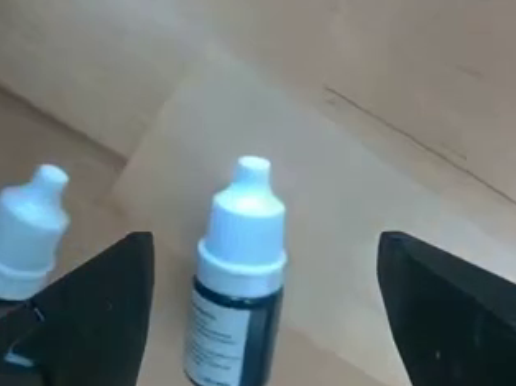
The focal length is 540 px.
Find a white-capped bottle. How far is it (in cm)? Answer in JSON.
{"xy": [239, 280], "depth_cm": 11.0}
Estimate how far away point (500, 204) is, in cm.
11.3
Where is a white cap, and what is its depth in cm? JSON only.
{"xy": [5, 260], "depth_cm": 11.1}
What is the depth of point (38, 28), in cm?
10.4
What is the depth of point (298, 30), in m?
0.103
